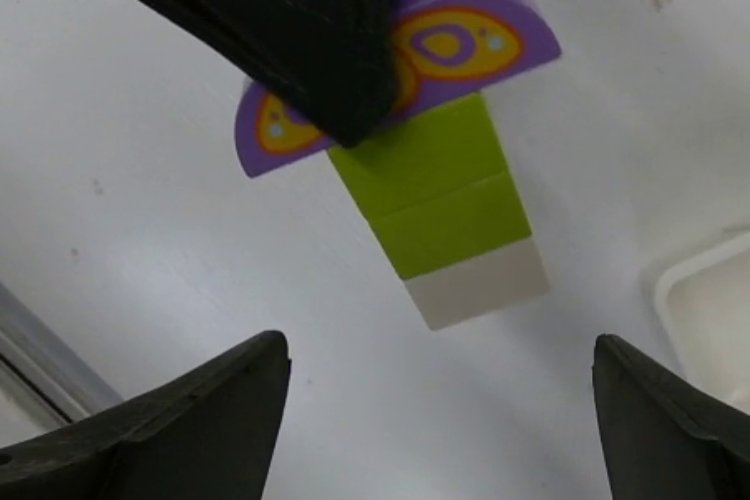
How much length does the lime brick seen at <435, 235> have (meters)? 0.031 metres
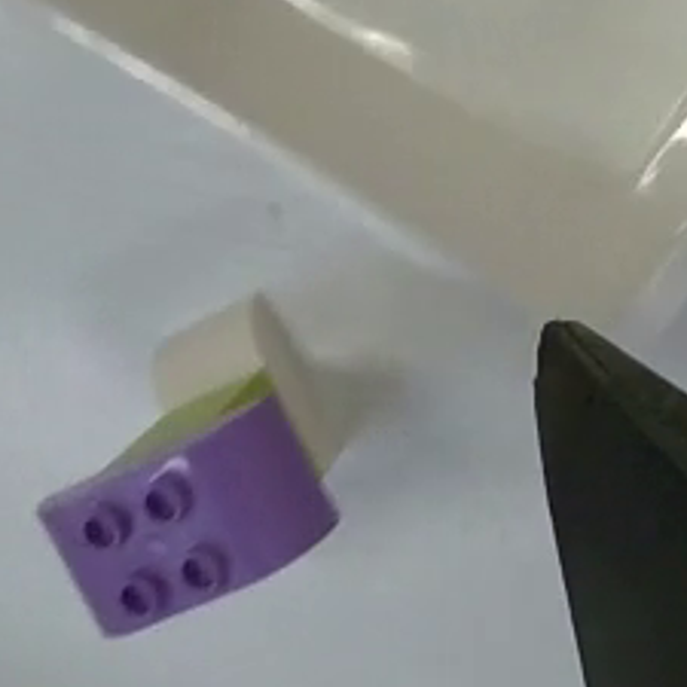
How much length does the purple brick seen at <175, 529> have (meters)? 0.055 metres
